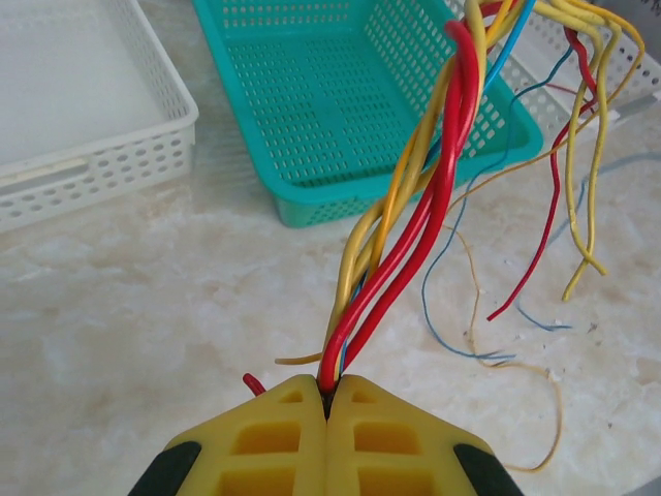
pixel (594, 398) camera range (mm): 366
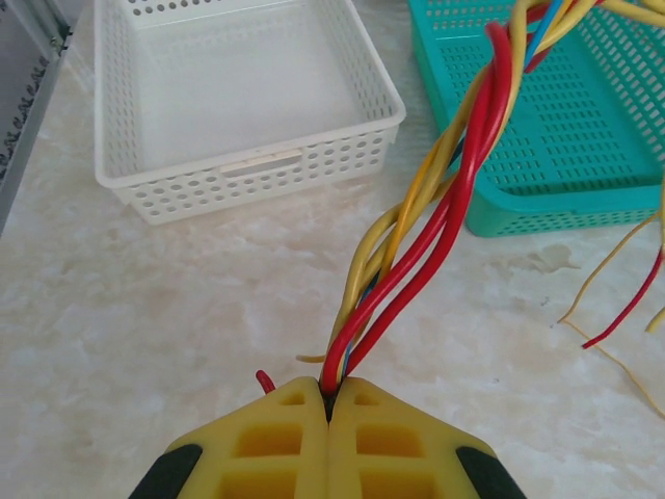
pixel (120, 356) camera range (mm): 332
